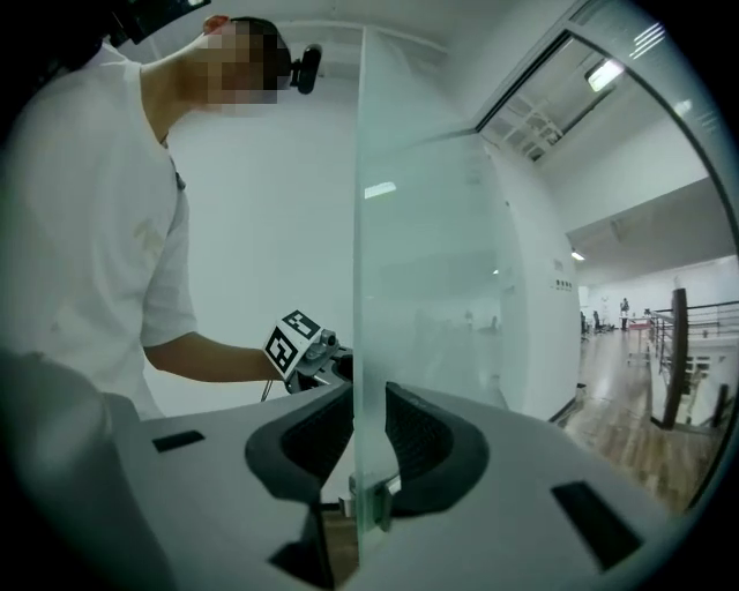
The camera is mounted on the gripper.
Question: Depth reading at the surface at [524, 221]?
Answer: 63.8 cm

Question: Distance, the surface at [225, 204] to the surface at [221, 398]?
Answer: 100.0 cm

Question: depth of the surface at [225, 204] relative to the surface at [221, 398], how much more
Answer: 15.5 cm

